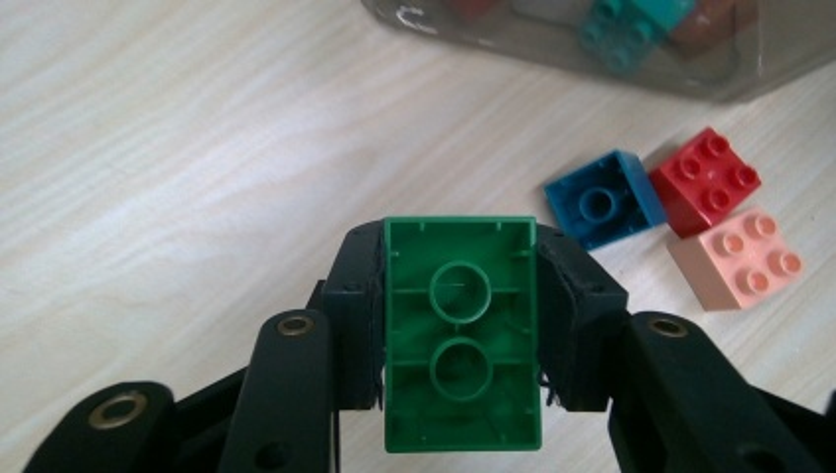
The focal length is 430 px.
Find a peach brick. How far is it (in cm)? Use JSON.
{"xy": [740, 263], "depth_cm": 16.4}
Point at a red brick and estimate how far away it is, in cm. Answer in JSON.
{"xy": [706, 178], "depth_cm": 17.1}
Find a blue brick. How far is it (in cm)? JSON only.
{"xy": [600, 198], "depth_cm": 16.9}
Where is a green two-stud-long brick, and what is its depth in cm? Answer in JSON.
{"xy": [464, 328], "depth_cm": 9.4}
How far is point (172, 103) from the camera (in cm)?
18.2
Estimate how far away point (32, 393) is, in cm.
15.5
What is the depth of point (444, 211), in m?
0.18
